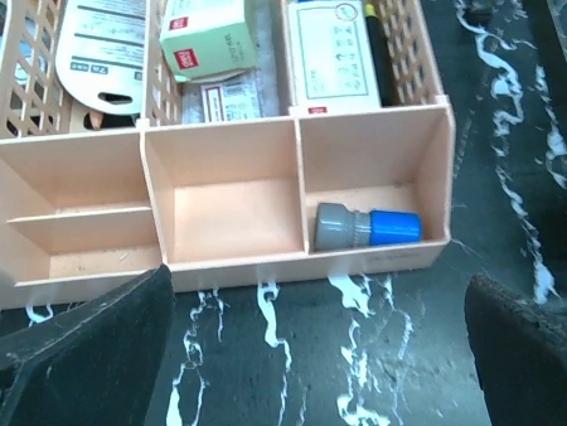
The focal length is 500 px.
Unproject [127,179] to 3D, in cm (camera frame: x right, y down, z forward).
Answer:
(-9.1, -2.0, 30.0)

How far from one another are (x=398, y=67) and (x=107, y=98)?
0.204 metres

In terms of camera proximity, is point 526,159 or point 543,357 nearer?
point 543,357

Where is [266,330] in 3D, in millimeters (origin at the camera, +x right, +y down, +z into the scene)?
(-10, 72, 304)

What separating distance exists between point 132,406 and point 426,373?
8.33 inches

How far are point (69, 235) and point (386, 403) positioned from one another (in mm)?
209

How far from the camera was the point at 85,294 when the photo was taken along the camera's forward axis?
307 mm

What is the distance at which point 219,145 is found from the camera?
0.279 metres

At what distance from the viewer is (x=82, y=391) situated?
0.320 feet

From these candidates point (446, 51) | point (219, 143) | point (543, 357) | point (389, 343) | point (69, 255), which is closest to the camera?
point (543, 357)

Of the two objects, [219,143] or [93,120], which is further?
[93,120]

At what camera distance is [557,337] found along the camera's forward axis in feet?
0.288

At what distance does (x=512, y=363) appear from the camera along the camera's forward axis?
0.347 feet

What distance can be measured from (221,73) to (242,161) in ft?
0.241

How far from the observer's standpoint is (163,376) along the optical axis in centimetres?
29.6

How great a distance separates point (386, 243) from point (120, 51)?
0.235 m

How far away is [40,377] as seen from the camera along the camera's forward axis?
84 mm

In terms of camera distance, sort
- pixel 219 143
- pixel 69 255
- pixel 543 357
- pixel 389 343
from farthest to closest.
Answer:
pixel 69 255 → pixel 389 343 → pixel 219 143 → pixel 543 357

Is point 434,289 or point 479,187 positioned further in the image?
point 479,187

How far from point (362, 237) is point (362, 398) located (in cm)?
9.5

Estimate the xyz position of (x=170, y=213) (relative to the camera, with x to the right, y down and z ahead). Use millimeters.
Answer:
(-67, 0, 300)

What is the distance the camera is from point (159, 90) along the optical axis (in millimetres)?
302

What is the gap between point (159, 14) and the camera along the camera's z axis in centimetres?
32.0
